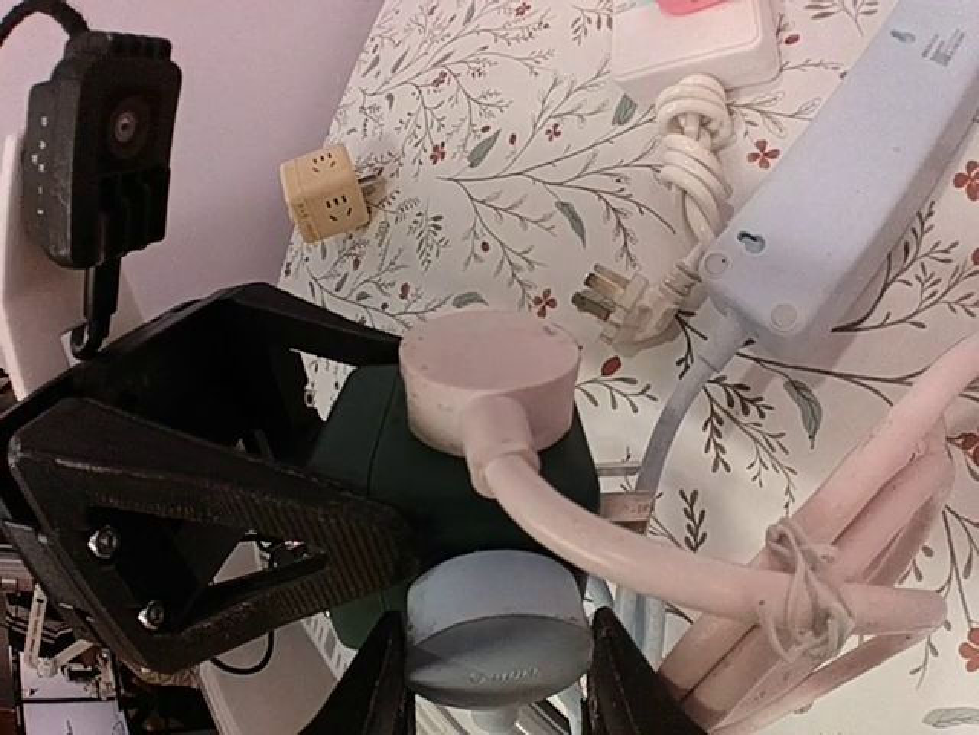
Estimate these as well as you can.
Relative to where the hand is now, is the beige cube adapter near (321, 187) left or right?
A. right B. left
B
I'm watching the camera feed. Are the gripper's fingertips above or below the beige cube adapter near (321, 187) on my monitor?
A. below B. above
A
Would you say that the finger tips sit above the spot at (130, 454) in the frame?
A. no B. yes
A
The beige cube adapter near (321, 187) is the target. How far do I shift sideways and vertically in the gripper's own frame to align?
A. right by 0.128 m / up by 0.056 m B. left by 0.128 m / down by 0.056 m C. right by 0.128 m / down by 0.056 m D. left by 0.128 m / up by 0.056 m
D
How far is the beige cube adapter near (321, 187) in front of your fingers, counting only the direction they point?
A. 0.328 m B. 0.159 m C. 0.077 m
A
